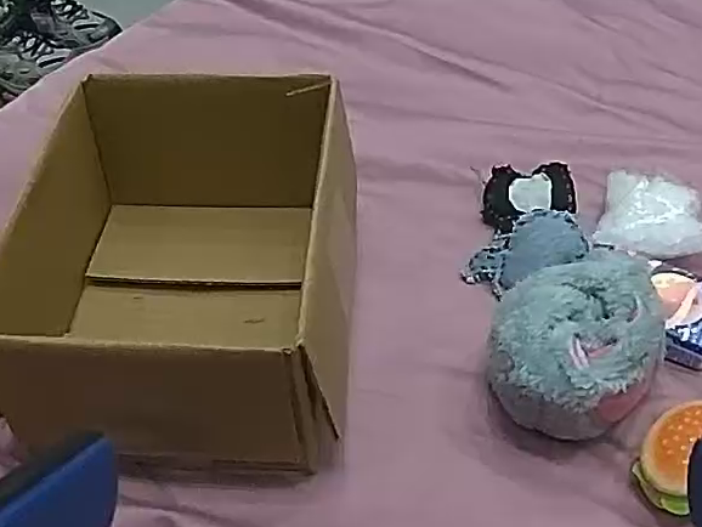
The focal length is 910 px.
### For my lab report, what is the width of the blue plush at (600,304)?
8.4 centimetres or so.

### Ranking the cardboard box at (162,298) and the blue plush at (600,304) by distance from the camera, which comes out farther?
The cardboard box is deeper.

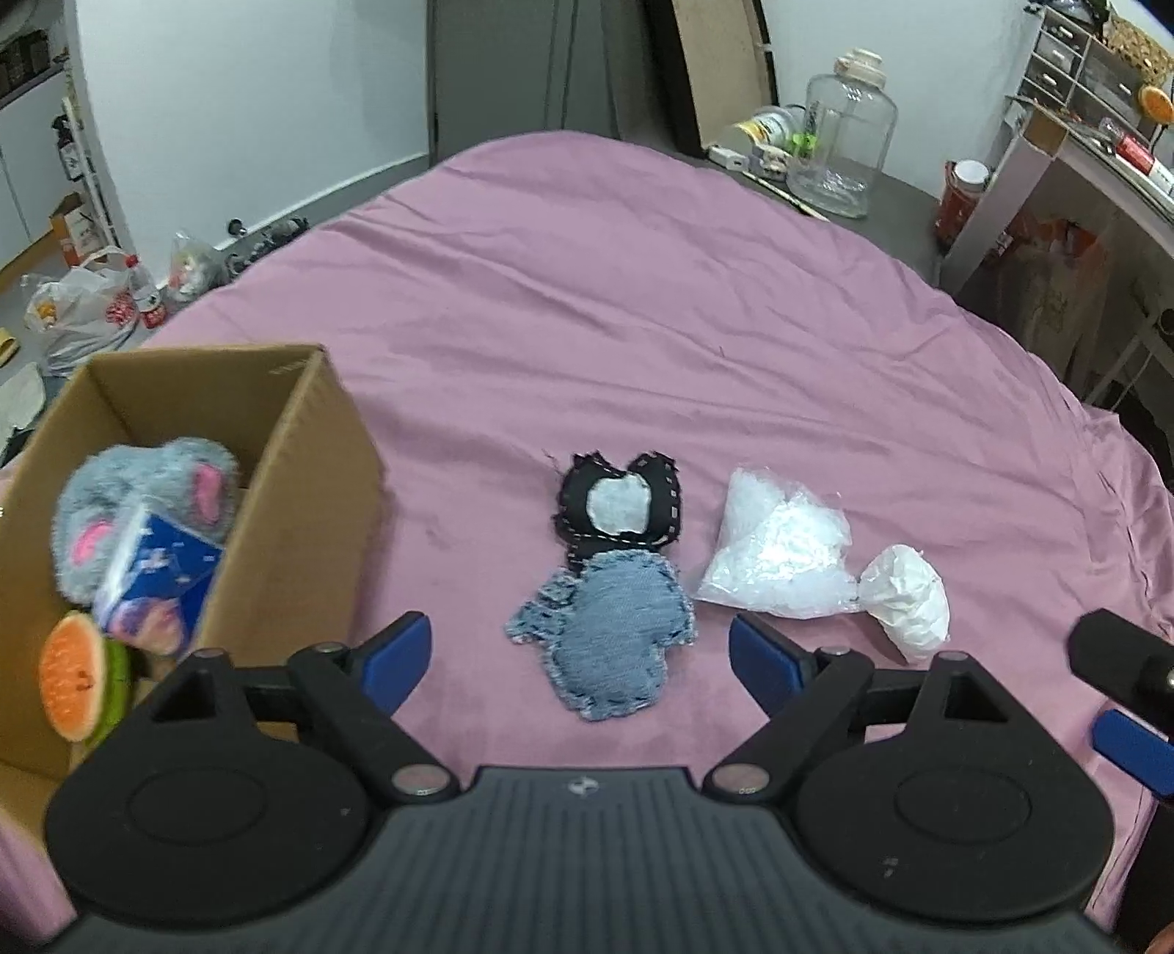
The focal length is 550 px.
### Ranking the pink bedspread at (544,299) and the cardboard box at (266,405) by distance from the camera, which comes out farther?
The pink bedspread is deeper.

